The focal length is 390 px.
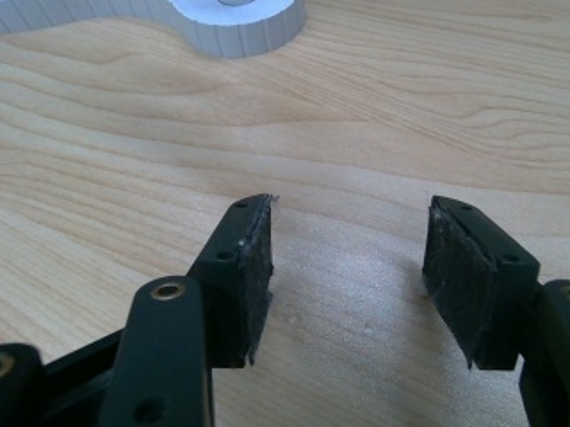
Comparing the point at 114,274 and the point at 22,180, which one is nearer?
the point at 114,274

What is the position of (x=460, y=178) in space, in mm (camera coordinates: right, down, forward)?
(60, -12, 127)

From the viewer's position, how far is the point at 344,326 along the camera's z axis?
105mm

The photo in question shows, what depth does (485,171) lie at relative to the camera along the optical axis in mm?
127

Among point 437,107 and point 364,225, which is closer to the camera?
point 364,225

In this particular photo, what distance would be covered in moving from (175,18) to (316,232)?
123 millimetres

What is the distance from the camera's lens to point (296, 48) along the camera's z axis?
0.561 feet

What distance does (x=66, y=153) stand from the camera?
15.0 cm

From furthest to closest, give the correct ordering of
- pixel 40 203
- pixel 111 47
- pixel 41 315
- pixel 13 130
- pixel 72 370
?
1. pixel 111 47
2. pixel 13 130
3. pixel 40 203
4. pixel 41 315
5. pixel 72 370

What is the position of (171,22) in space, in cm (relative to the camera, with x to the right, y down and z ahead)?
(-5.2, -8.9, 18.3)

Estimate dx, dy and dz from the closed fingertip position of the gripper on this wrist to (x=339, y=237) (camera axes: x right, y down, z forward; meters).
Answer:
(-0.001, -0.001, 0.009)

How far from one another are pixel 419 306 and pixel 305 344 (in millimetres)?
33

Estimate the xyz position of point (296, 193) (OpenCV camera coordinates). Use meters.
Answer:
(0.004, -0.007, 0.130)

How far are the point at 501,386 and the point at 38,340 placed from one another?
0.125m

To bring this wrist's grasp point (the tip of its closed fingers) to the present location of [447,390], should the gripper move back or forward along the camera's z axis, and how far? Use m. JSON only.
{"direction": "back", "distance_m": 0.017}

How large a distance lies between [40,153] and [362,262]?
12.5 centimetres

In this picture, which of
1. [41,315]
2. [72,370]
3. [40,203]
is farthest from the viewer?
[40,203]

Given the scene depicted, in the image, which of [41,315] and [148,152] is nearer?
[41,315]

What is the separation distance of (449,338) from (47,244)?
125 millimetres

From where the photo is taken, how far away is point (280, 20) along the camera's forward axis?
0.165 metres

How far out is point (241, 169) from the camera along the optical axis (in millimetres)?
137

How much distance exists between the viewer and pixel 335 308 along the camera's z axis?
10.8 cm

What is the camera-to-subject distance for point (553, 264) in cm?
10.8

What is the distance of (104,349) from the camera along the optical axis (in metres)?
0.069

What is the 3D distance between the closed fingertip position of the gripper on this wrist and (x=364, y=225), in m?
0.013

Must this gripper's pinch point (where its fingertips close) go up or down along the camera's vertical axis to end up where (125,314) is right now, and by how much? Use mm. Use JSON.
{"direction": "down", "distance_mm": 20}

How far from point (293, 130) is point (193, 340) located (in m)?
0.101
